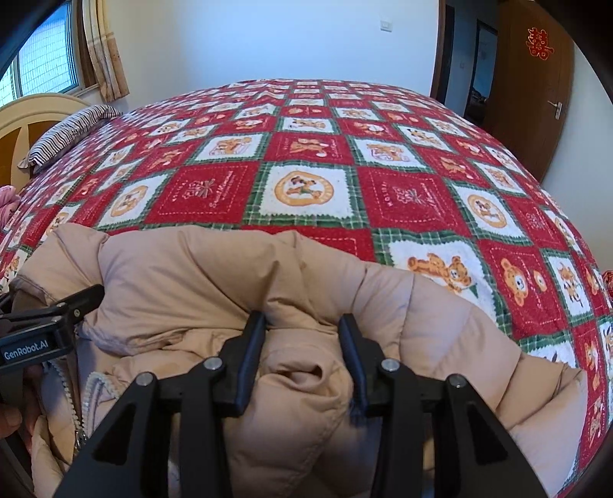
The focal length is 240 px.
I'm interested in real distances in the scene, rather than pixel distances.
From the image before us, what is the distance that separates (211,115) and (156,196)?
0.315 metres

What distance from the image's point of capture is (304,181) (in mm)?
198

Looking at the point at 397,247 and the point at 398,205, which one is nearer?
the point at 397,247

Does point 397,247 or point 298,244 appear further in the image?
point 397,247

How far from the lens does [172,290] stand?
0.340 feet

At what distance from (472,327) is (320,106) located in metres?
0.465

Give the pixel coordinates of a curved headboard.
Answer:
[35, 115]

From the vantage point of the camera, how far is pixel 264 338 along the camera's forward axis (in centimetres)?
10.4

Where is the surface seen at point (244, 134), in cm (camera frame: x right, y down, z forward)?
(-7.5, -17.4, 28.2)

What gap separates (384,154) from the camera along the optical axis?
0.240m

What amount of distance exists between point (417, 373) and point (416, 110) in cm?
56.6

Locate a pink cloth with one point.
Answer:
(6, 207)

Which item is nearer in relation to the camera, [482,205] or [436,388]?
[436,388]

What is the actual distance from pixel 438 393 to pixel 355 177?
0.190m

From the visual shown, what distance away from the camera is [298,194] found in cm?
18.7

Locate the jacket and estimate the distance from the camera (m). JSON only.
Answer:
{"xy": [192, 268], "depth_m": 0.108}

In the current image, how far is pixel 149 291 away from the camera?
0.335ft

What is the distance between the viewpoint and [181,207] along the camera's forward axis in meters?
0.181

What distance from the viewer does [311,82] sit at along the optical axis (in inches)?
27.06

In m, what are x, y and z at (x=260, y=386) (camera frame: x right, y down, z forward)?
(-0.014, 0.046, 0.076)
